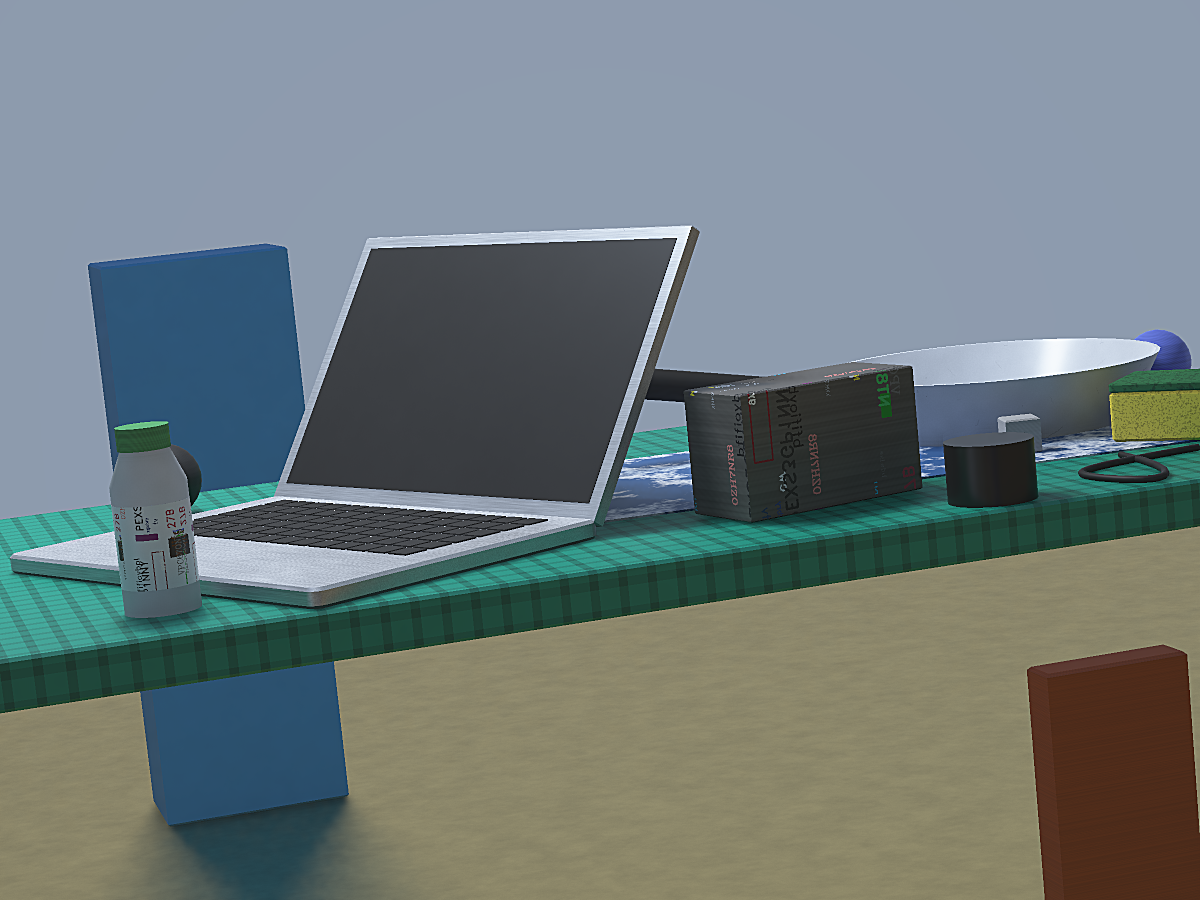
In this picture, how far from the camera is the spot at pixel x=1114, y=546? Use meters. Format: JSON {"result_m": 6.45}
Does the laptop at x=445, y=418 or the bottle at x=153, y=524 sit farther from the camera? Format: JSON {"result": "laptop"}
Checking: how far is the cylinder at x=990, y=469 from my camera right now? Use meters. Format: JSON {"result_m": 1.60}
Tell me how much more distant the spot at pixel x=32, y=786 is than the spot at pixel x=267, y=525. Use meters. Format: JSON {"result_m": 3.41}
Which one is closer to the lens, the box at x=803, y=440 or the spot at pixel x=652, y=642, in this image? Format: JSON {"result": "box at x=803, y=440"}
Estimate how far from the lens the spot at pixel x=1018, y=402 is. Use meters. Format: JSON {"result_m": 1.83}
